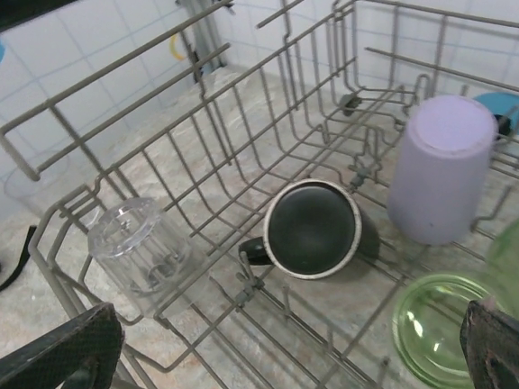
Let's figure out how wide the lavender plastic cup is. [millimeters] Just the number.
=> 68
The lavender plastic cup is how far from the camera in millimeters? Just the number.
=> 259
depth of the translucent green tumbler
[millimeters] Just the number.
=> 185
